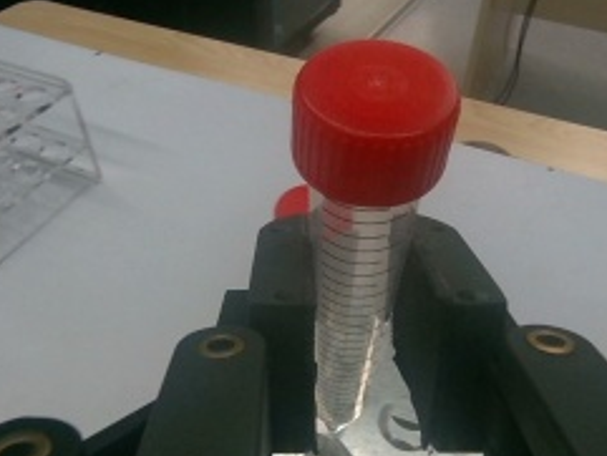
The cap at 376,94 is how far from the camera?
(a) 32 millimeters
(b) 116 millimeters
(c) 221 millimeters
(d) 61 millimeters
d
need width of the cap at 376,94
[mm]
18 millimeters
